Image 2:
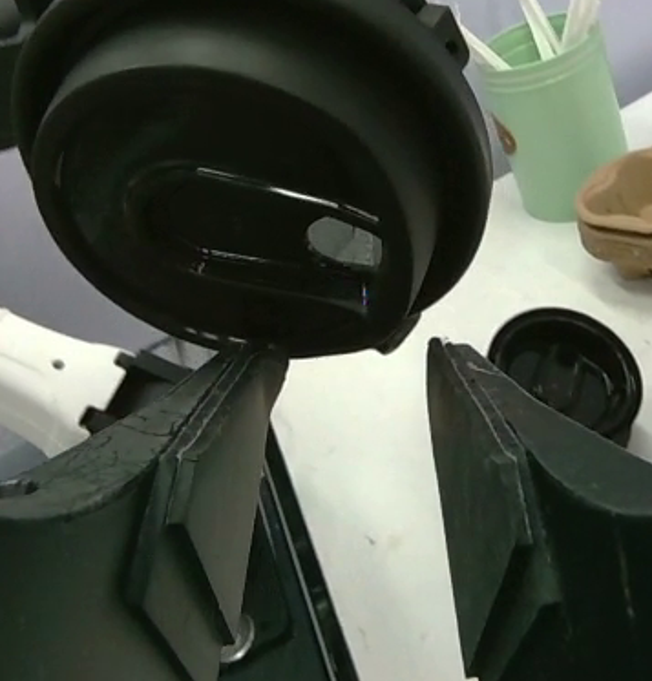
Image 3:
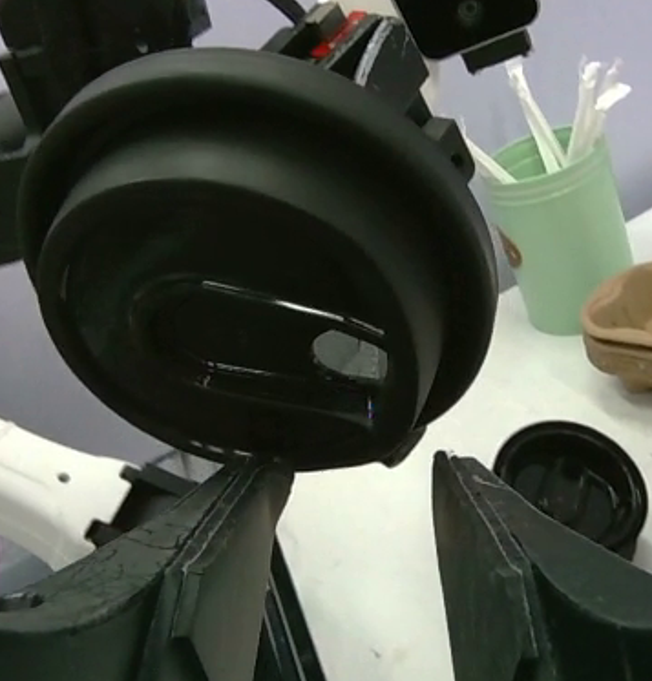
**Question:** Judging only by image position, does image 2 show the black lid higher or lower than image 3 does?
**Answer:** higher

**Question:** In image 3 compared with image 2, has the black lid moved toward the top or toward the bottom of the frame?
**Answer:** toward the bottom

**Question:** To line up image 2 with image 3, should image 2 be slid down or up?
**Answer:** down

